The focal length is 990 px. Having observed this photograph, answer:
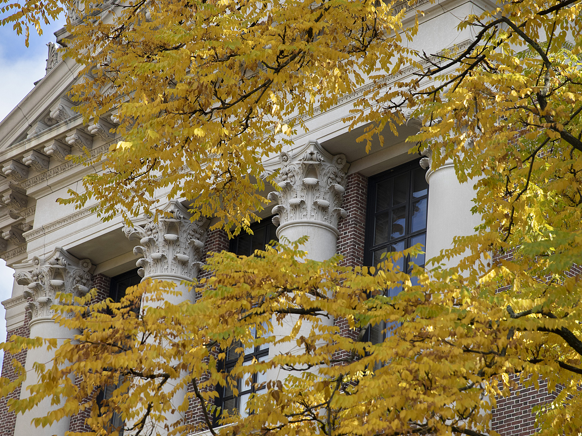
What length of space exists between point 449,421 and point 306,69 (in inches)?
165

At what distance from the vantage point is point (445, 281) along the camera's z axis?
9.52 meters

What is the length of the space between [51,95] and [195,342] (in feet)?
63.9

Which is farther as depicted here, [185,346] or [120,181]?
[120,181]

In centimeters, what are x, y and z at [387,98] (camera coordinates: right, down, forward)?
(110, -137, 1142)

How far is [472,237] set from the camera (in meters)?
10.3

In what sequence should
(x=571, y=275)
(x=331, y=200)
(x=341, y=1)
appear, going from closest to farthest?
(x=341, y=1) → (x=571, y=275) → (x=331, y=200)

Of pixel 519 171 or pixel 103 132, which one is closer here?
pixel 519 171

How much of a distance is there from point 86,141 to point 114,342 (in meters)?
17.5

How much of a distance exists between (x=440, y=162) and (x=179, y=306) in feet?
11.4

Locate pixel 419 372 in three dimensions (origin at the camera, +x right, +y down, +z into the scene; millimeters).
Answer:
(1082, 1307, 8350)

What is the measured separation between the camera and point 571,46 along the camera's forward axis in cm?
1593

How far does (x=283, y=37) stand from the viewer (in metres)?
10.4

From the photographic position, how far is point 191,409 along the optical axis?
22311 millimetres

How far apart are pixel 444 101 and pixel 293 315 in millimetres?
5308

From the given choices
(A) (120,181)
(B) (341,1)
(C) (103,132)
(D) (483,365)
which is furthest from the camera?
(C) (103,132)

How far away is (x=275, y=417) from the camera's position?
926 cm

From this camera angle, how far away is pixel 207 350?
32.3ft

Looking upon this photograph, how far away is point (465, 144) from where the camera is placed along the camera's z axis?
13.7m

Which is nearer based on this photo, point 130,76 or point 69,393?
point 69,393

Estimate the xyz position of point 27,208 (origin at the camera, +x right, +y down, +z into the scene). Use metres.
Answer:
(-7.68, -0.26, 29.00)

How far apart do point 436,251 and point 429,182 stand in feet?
5.32

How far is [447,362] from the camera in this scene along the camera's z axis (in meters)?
8.07
